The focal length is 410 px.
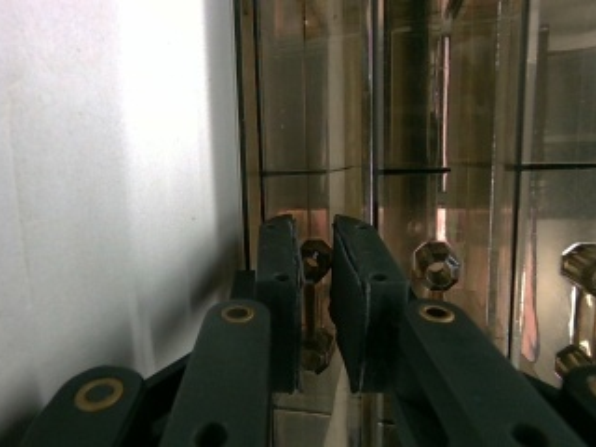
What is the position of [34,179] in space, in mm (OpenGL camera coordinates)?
(-33, 5, -48)

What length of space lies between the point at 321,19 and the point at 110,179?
0.231 ft

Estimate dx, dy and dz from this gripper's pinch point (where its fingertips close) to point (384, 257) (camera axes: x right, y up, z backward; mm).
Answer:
(14, 2, 32)

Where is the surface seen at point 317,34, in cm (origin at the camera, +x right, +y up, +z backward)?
(0.5, 4.8, -10.4)

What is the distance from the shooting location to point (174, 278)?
0.08 metres

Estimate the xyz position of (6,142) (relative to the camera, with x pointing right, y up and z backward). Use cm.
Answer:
(-3.4, 0.9, -4.5)

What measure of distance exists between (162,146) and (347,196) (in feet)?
0.14

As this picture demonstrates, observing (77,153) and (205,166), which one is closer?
(77,153)

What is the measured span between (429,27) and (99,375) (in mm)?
100

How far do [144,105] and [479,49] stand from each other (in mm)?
77

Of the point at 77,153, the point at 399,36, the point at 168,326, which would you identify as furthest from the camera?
the point at 399,36

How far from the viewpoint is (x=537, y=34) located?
0.09 meters

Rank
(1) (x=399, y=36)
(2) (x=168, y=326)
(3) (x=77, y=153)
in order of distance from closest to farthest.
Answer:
(3) (x=77, y=153)
(2) (x=168, y=326)
(1) (x=399, y=36)

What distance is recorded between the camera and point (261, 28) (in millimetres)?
106

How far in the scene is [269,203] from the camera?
0.11 metres

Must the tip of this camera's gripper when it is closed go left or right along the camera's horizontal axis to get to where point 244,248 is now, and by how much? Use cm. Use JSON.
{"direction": "left", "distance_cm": 1.7}

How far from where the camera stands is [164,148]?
77 millimetres

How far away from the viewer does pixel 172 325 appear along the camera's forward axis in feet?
0.26

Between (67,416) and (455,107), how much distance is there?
0.322 ft

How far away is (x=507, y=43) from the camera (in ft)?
0.31

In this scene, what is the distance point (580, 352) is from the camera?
9.0 centimetres

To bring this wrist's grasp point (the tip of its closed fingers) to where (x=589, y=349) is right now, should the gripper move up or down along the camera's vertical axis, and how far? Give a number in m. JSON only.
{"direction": "down", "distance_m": 0.019}

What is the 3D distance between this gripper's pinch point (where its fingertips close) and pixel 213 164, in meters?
0.04

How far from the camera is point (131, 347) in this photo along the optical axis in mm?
65

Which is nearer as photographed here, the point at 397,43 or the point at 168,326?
the point at 168,326

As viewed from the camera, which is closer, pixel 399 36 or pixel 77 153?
pixel 77 153
